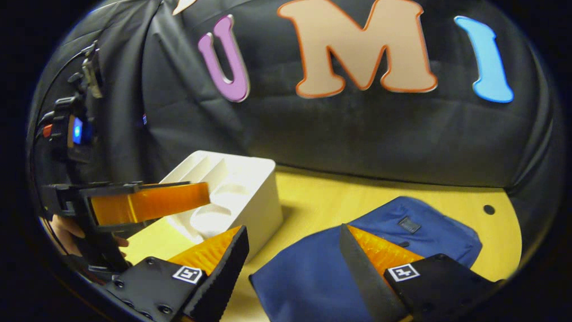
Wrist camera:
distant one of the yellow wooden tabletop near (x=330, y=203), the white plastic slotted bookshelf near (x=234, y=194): the yellow wooden tabletop
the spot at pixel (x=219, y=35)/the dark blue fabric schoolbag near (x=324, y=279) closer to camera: the dark blue fabric schoolbag near (x=324, y=279)
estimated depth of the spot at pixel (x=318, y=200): 54.4 cm
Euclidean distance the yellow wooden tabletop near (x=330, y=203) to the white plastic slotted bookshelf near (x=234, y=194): 29.4 cm
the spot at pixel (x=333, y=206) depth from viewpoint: 51.1 cm
